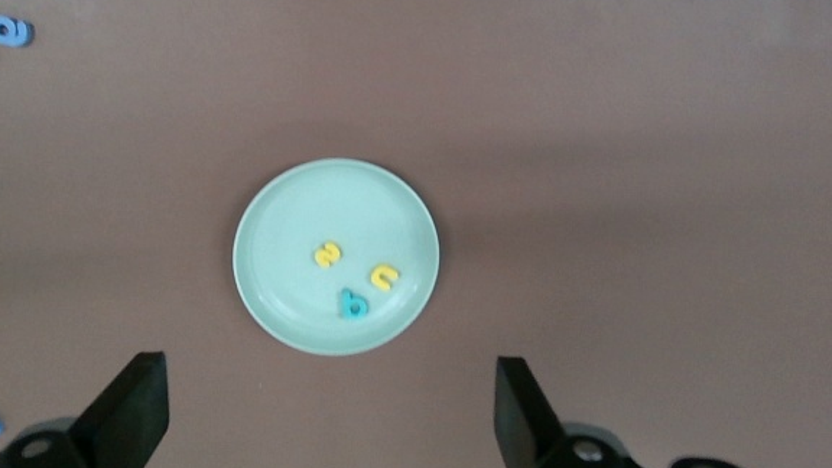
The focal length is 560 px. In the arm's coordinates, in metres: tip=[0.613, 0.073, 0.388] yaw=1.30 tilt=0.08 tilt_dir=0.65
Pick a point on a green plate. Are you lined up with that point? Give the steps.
Green plate: pixel (285, 237)
Going straight down, the gripper lands at: (332, 164)
Gap right in the picture ≈ -0.049 m
Gap up in the picture ≈ -0.074 m
Picture right, in the arm's axes = (cos(yaw), sin(yaw)) = (cos(1.30), sin(1.30)) = (0.267, 0.964)
Picture up, in the arm's axes = (-sin(yaw), cos(yaw)) = (-0.964, 0.267)
Move = gap right * picture right + gap up * picture up = -0.049 * (0.267, 0.964) + (-0.074) * (-0.964, 0.267) = (0.058, -0.067) m
Target = tip + move = (0.613, 0.073) + (0.058, -0.067) = (0.671, 0.006) m
Length of the move = sqrt(0.058^2 + (-0.067)^2) = 0.089 m
Lined up (within 0.02 m)? 0.089 >= 0.02, so no
